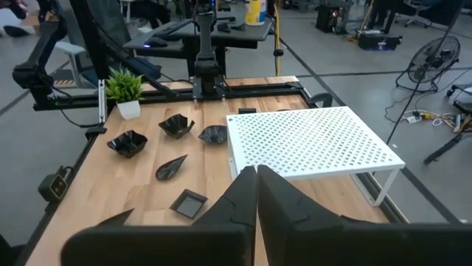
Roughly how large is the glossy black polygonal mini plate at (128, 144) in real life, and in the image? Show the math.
Real size ~ 8.3 cm
Edges: (116, 151), (143, 135)
Apparent size = sqrt((143 - 116)**2 + (151 - 135)**2) = 31 px
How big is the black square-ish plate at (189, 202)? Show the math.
Real size ~ 5.6 cm
Edges: (181, 213), (195, 193)
Apparent size = sqrt((195 - 181)**2 + (213 - 193)**2) = 24 px
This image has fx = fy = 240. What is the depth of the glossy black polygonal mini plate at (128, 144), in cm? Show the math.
Depth = focal length * real size / apparent size = 240 * 8.3 / 31 = 64.3 cm
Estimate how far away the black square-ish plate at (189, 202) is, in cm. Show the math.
Depth = focal length * real size / apparent size = 240 * 5.6 / 24 = 56.0 cm
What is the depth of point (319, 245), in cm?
4.6
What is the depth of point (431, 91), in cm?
278.3
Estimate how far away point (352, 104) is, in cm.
253.0
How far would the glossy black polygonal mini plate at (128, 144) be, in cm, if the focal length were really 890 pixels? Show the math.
Depth = focal length * real size / apparent size = 890 * 8.3 / 31 = 238.3 cm
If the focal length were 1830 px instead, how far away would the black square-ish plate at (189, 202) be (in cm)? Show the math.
Depth = focal length * real size / apparent size = 1830 * 5.6 / 24 = 427.0 cm
